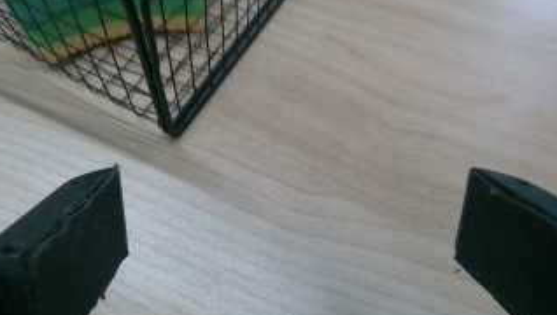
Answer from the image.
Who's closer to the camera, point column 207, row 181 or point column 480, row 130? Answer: point column 207, row 181
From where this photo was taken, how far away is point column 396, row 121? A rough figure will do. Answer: ~0.19 metres
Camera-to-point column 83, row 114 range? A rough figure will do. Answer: ~0.18 metres
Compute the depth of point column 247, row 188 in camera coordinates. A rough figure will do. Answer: ~0.16 metres
